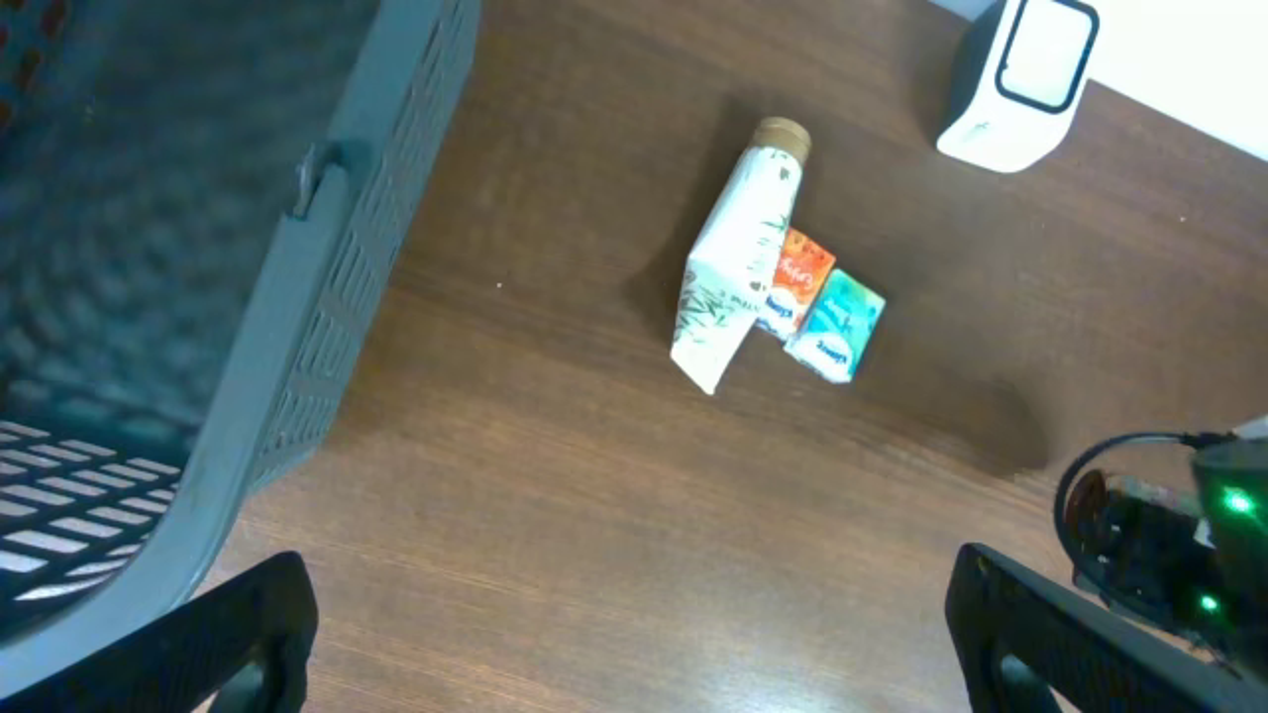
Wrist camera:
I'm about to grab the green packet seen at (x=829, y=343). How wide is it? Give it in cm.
5.0 cm
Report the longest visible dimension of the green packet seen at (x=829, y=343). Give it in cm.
7.7 cm
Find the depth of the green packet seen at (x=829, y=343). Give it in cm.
48.8 cm
